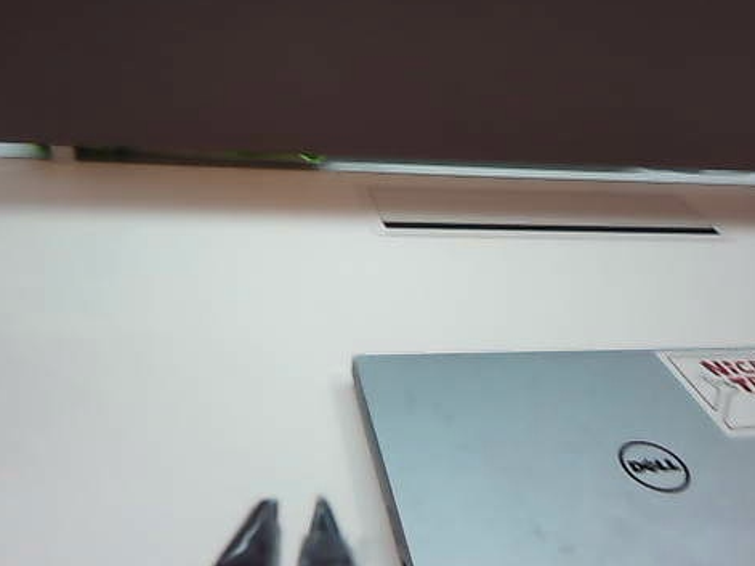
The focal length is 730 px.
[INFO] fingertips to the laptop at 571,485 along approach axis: 23.2 cm
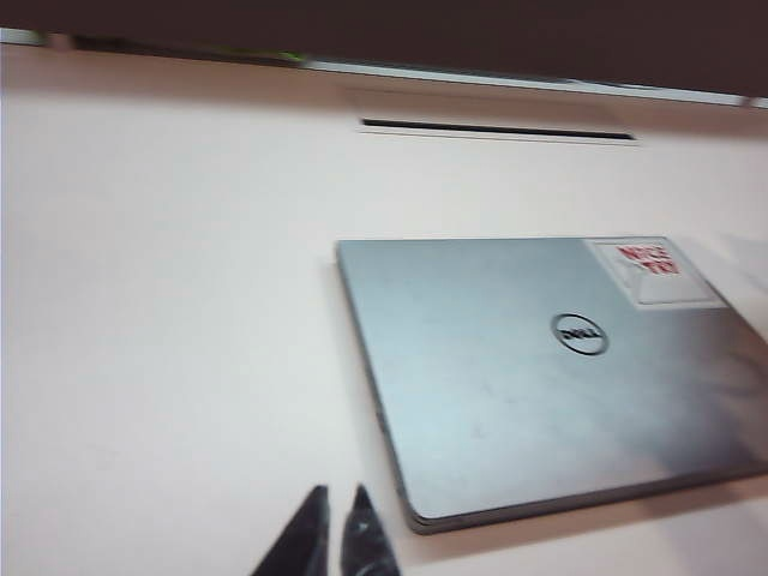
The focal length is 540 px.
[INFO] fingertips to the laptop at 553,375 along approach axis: 23.3 cm
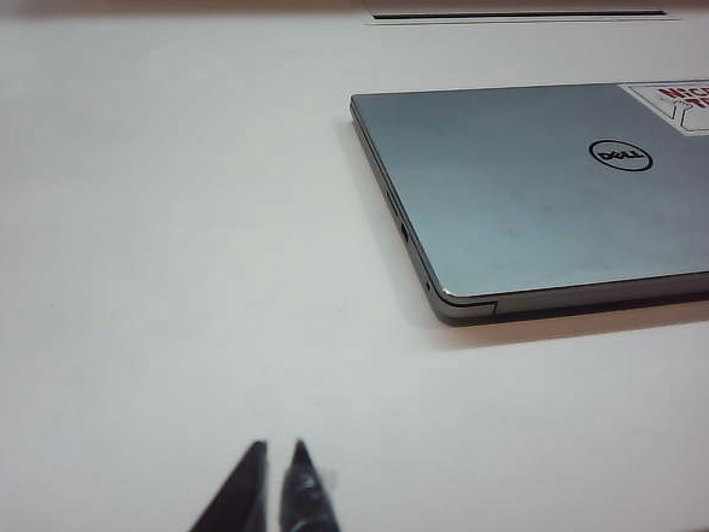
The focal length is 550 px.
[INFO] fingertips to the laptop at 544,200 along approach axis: 23.7 cm
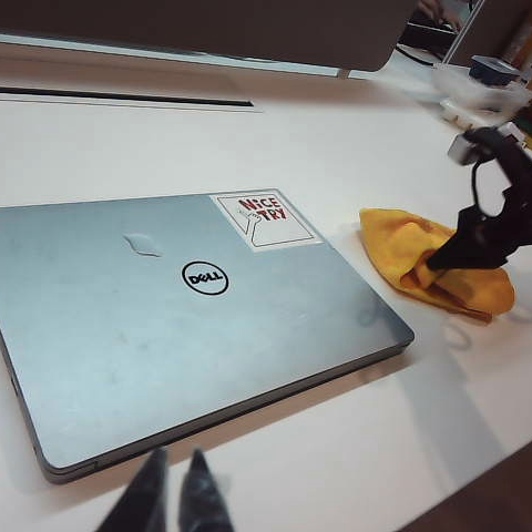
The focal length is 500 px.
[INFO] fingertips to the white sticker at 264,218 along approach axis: 41.4 cm
